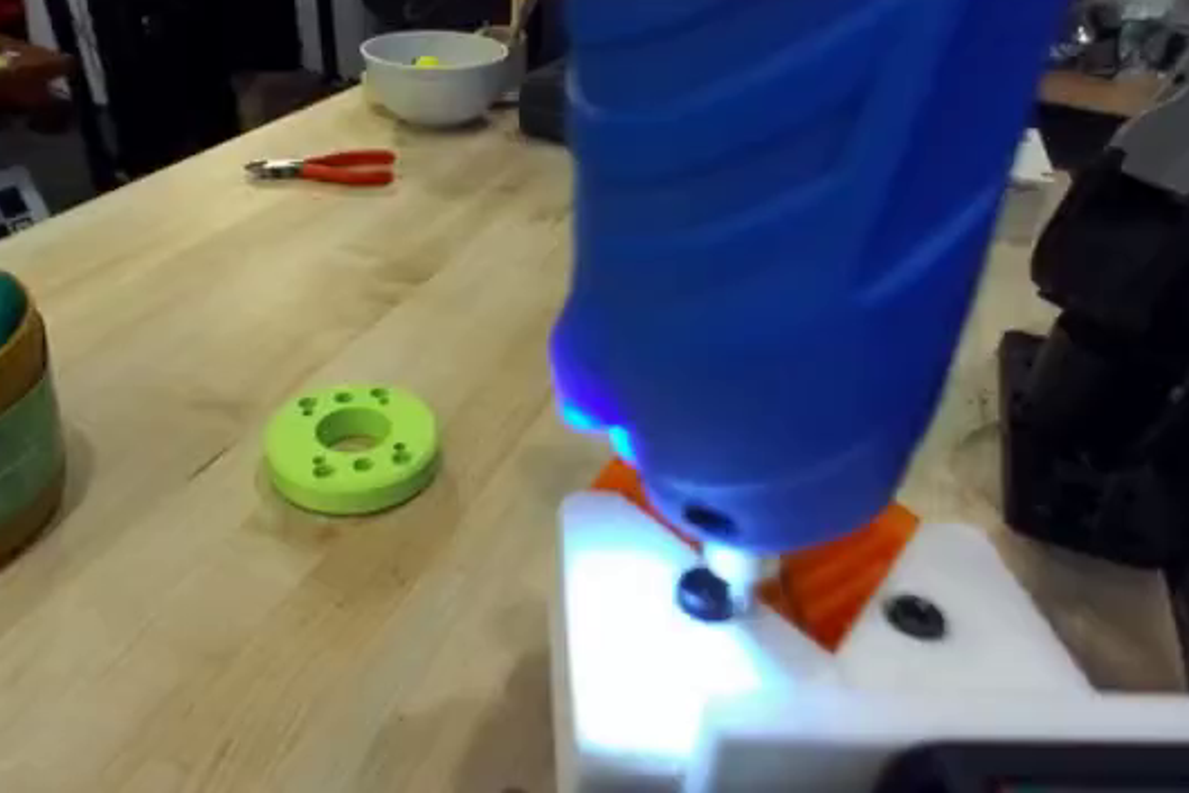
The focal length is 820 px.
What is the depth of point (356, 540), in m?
0.387
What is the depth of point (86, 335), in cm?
52.2
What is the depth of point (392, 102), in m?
0.840
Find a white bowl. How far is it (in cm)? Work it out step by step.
Pixel: (441, 97)
Edges: (365, 79), (504, 79)
Apparent size = 504 - 365 = 139 px
Actual size ~ 14.2 cm
Distance = focal length * actual size / apparent size = 820 * 14.2 / 139 = 83.8 cm
